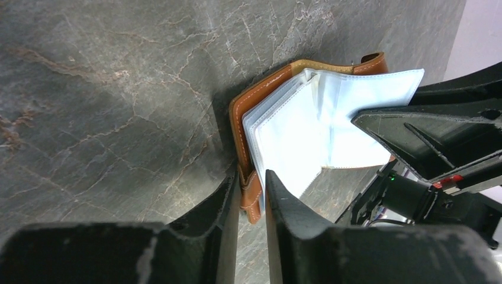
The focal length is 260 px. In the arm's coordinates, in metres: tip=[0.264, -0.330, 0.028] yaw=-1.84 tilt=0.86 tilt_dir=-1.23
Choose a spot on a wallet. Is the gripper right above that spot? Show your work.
Wallet: pixel (372, 66)
Spot straight below the gripper: (231, 163)
Error right in the picture ≈ 0.080 m
Error up in the picture ≈ 0.056 m
Picture right, in the arm's axes = (cos(yaw), sin(yaw)) = (cos(-1.84), sin(-1.84)) = (-0.266, -0.964)
Picture up, in the arm's axes = (-sin(yaw), cos(yaw)) = (0.964, -0.266)
Move = error right × picture right + error up × picture up = 0.080 × (-0.266, -0.964) + 0.056 × (0.964, -0.266) = (0.033, -0.092) m
Goal = tip + move = (0.264, -0.330) + (0.033, -0.092) = (0.297, -0.422) m
Length of the move = √(0.033² + (-0.092)²) = 0.098 m
Lined up (within 0.02 m)? 0.098 ≥ 0.02, so no
